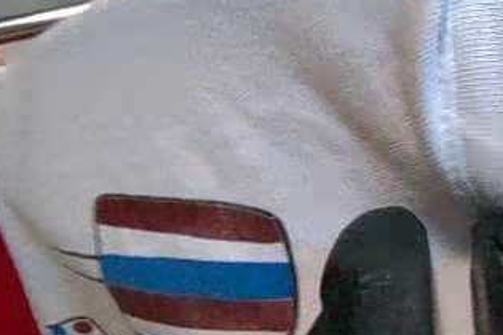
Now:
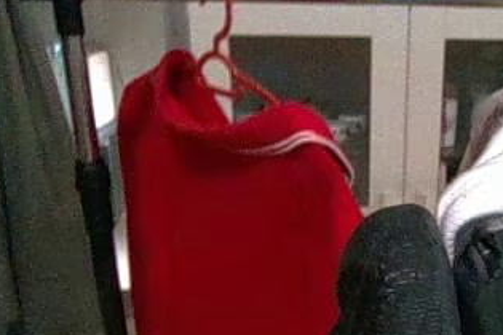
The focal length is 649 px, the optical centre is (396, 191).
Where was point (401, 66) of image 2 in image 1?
hidden
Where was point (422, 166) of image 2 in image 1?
hidden
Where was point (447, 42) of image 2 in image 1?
hidden
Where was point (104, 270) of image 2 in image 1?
out of view
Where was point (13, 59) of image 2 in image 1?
out of view
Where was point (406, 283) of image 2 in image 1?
on the gripper
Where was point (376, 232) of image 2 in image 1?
on the gripper
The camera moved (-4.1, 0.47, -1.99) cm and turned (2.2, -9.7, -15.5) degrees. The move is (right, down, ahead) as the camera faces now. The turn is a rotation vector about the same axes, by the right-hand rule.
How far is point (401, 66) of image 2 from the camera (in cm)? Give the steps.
Same point in image 1: hidden, so can't triangulate
Depth ≈ 104.5 cm
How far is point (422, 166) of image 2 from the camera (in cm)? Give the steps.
Same point in image 1: hidden, so can't triangulate
Depth ≈ 110.0 cm
